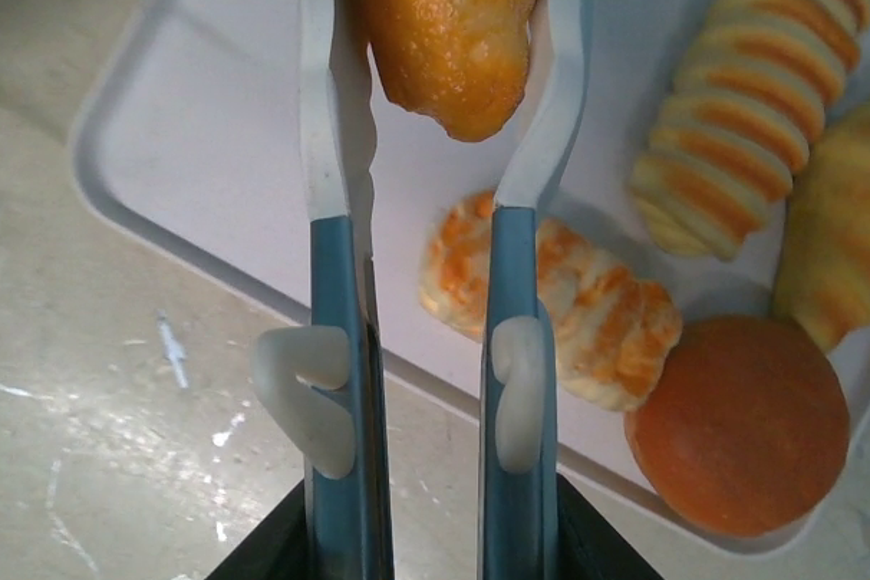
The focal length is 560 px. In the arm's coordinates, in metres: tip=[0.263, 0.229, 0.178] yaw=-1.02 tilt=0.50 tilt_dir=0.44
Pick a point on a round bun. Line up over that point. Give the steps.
Round bun: at (737, 437)
Going straight down, the gripper lands at: (413, 388)
Offset right in the picture ≈ 0.127 m
Offset up in the picture ≈ -0.016 m
Picture right, in the arm's axes = (cos(yaw), sin(yaw)) = (cos(-1.02), sin(-1.02)) = (0.523, -0.852)
Picture up, in the arm's axes = (-sin(yaw), cos(yaw)) = (0.852, 0.523)
Move = offset right × picture right + offset up × picture up = 0.127 × (0.523, -0.852) + (-0.016) × (0.852, 0.523) = (0.053, -0.117) m
New position = tip + move = (0.263, 0.229) + (0.053, -0.117) = (0.316, 0.112) m
Length of the move = √(0.053² + (-0.117)²) = 0.128 m
Lined up before moving (within 0.02 m)? 0.128 ≥ 0.02, so no
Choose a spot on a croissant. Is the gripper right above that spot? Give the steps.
Croissant: at (830, 272)
Going straight down, the gripper lands at: (413, 388)
Offset right in the picture ≈ 0.180 m
Offset up in the picture ≈ 0.050 m
Picture right, in the arm's axes = (cos(yaw), sin(yaw)) = (cos(-1.02), sin(-1.02)) = (0.523, -0.852)
Picture up, in the arm's axes = (-sin(yaw), cos(yaw)) = (0.852, 0.523)
Move = offset right × picture right + offset up × picture up = 0.180 × (0.523, -0.852) + 0.050 × (0.852, 0.523) = (0.137, -0.127) m
New position = tip + move = (0.263, 0.229) + (0.137, -0.127) = (0.400, 0.102) m
Length of the move = √(0.137² + (-0.127)²) = 0.187 m
Lined up (within 0.02 m)? 0.187 ≥ 0.02, so no
